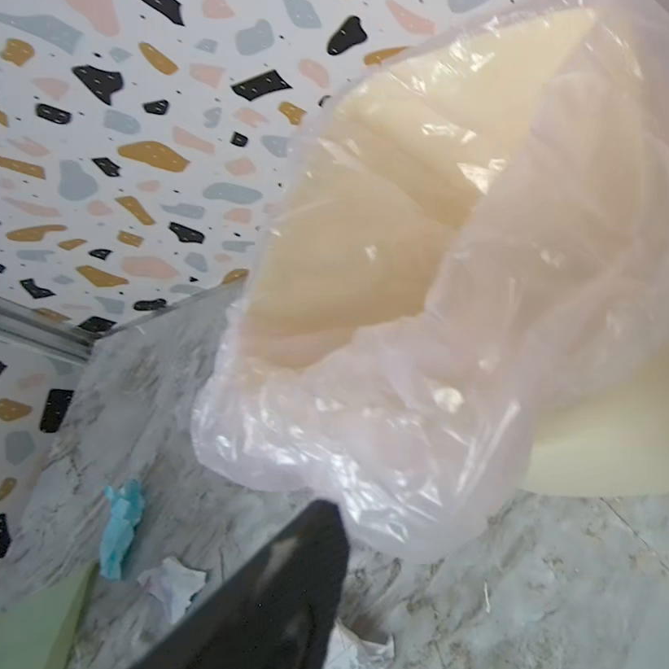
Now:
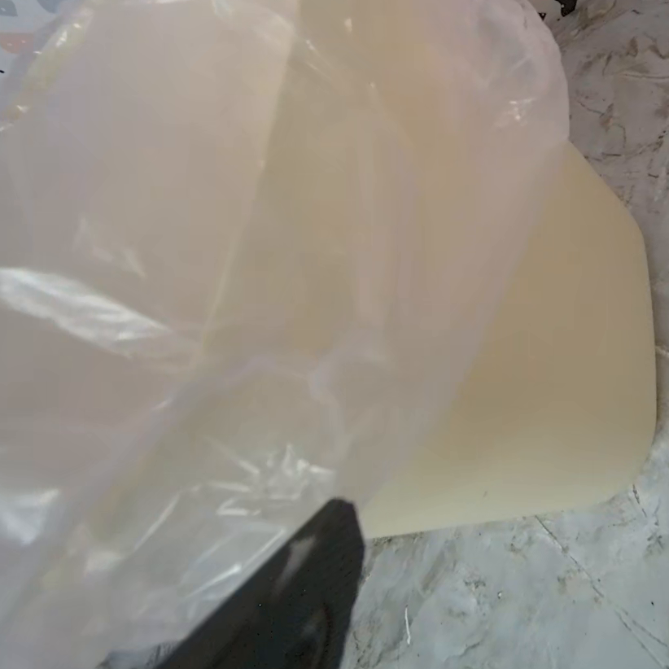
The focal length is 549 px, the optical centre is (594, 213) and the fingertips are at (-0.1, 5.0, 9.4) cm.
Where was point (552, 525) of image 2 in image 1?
[624, 514]
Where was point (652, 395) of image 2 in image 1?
out of view
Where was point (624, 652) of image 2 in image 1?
out of view
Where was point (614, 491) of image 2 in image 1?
out of view
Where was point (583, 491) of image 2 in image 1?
[662, 483]
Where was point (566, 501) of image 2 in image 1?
[650, 488]
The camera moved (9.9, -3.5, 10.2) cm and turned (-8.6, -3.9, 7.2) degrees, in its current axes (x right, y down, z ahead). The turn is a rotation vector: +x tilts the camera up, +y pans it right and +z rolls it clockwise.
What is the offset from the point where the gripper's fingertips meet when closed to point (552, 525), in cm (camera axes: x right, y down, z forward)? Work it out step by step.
In image 1: (624, 514)
Lens distortion: small
With the camera's turn undone = (624, 514) rotated by (8.6, 3.9, -7.2) degrees = (689, 408)
Shift in x = 689 − 552 = 137 px
Pixels from centre = 689 − 594 = 95 px
Depth = (focal length × move right − pixels from centre × move ahead) / shift = (549 × 9.9 − 95 × 10.2) / 137 = (5435.1 − 969) / 137 = 4466.1 / 137 = 32.6 cm
Right of the camera ≈ -2.5 cm
Down from the camera ≈ 17.3 cm
From the fingertips = (right, down, depth) − fingertips = (-2.5, 17.3, 32.6) − (-0.1, 5.0, 9.4) = (-2.4, 12.3, 23.2) cm
Would the fingertips close on that exact spot? no
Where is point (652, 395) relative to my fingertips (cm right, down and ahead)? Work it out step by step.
In image 1: out of view, so can't triangulate
Depth ≈ 31.5 cm
Right of the camera ≈ 3.3 cm
Down from the camera ≈ 9.8 cm
From the fingertips = (right, down, depth) − fingertips = (3.3, 9.8, 31.5) − (-0.1, 5.0, 9.4) = (3.4, 4.8, 22.1) cm
Would the fingertips close on that exact spot? no
